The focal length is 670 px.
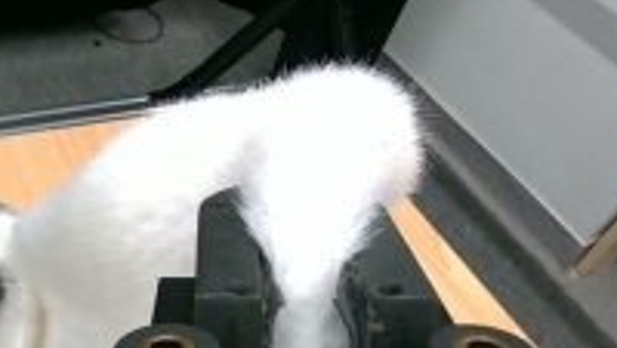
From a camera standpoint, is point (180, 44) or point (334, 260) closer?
point (334, 260)

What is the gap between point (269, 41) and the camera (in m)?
1.894

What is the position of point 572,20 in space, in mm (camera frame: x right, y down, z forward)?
(520, -307, 1420)

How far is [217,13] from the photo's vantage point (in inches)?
76.08

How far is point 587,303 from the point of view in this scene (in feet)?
4.798

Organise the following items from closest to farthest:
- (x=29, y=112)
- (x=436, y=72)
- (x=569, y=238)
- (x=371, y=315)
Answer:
(x=371, y=315), (x=29, y=112), (x=569, y=238), (x=436, y=72)

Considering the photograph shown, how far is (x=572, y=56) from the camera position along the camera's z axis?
56.47 inches

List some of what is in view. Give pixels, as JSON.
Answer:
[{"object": "fabric", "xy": [195, 186]}]

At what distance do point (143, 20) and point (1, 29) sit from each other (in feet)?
1.238

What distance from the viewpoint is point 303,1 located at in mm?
1539

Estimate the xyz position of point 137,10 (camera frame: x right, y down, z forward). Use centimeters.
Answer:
(-47.3, -44.9, 181.6)

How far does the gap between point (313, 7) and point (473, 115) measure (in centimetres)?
46.4

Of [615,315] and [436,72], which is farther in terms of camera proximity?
[436,72]

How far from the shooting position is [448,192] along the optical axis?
5.319 ft

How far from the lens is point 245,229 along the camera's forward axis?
10.1 cm

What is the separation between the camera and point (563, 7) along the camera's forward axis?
4.695 feet

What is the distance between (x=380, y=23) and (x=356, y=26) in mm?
71
